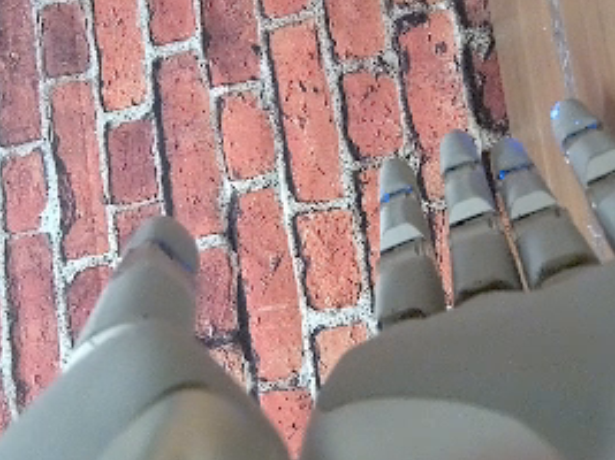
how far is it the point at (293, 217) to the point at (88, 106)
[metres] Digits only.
0.268

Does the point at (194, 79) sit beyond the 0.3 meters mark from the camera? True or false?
true

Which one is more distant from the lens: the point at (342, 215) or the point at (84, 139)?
point at (84, 139)

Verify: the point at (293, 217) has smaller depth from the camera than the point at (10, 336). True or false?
true

